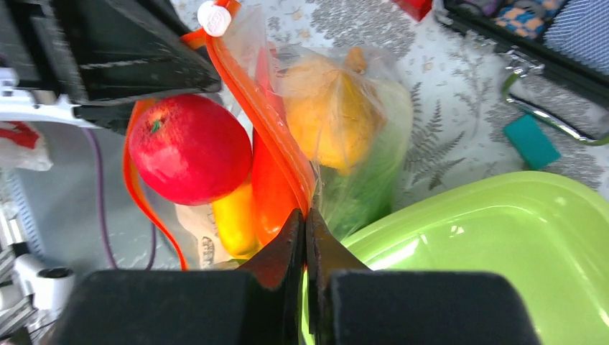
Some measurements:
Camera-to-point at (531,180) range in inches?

9.3

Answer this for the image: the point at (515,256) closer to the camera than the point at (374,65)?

yes

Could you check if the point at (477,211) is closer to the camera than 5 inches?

no

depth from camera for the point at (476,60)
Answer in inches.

12.7

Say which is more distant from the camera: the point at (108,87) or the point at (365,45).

point at (365,45)

